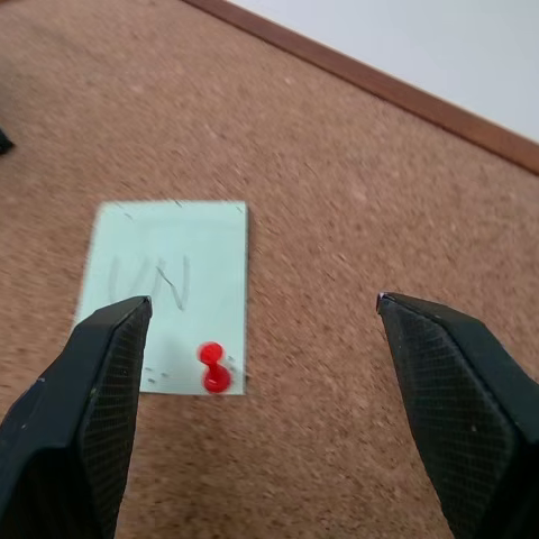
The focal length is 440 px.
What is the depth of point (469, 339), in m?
0.075
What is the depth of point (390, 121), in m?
0.196
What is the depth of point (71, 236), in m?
0.154
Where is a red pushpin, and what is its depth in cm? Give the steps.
Position in the image: (217, 368)
Opposite edges: (211, 343), (219, 392)
Apparent size = √((219 − 211)² + (392 − 343)²) = 50 px
True size ≈ 1.4 cm
Distance from the camera = focal length × true size ÷ apparent size = 440 × 1.4 ÷ 50 = 12.3 cm
